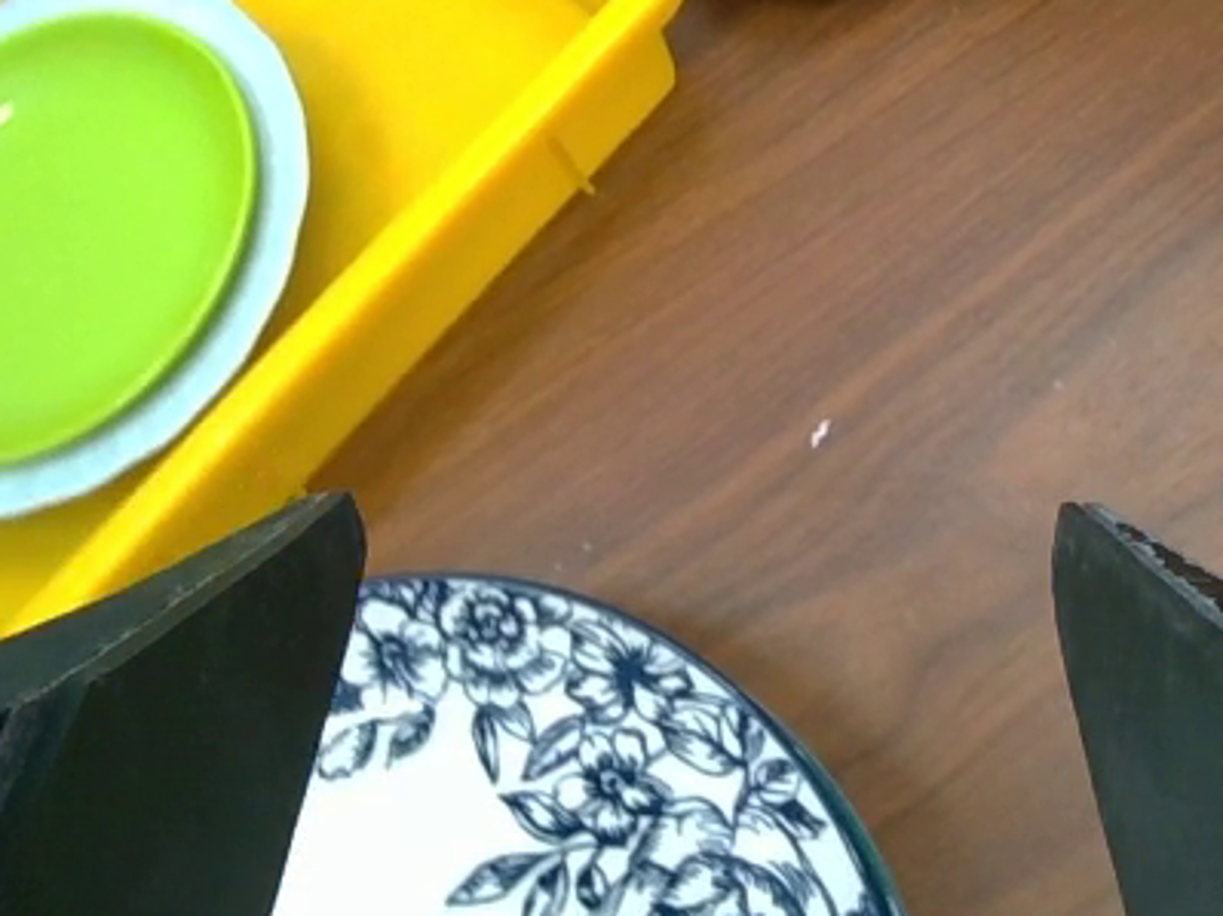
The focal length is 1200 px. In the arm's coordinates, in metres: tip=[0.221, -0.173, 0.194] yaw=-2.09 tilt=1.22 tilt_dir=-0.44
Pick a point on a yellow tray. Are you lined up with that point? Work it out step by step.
Yellow tray: pixel (464, 1)
Where the gripper would land, going straight down: (866, 671)
Gap right in the image ≈ -0.129 m
Gap up in the image ≈ 0.222 m
Image right, in the arm's axes = (cos(yaw), sin(yaw)) = (cos(-2.09), sin(-2.09)) = (-0.496, -0.868)
Image up, in the arm's axes = (-sin(yaw), cos(yaw)) = (0.868, -0.496)
Move = gap right * image right + gap up * image up = -0.129 * (-0.496, -0.868) + 0.222 * (0.868, -0.496) = (0.257, 0.002) m
Target = tip + move = (0.221, -0.173) + (0.257, 0.002) = (0.478, -0.171) m
Length of the move = sqrt(0.257^2 + 0.002^2) = 0.257 m
Lined up (within 0.02 m)? 0.257 >= 0.02, so no
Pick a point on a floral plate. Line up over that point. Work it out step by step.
Floral plate: pixel (568, 853)
Where the gripper would land, going straight down: (866, 671)
Gap right in the image ≈ -0.066 m
Gap up in the image ≈ -0.044 m
Image right, in the arm's axes = (cos(yaw), sin(yaw)) = (cos(-2.09), sin(-2.09)) = (-0.496, -0.868)
Image up, in the arm's axes = (-sin(yaw), cos(yaw)) = (0.868, -0.496)
Move = gap right * image right + gap up * image up = -0.066 * (-0.496, -0.868) + (-0.044) * (0.868, -0.496) = (-0.005, 0.079) m
Target = tip + move = (0.221, -0.173) + (-0.005, 0.079) = (0.216, -0.094) m
Length of the move = sqrt((-0.005)^2 + 0.079^2) = 0.079 m
Lined up before moving (within 0.02 m)? 0.079 >= 0.02, so no
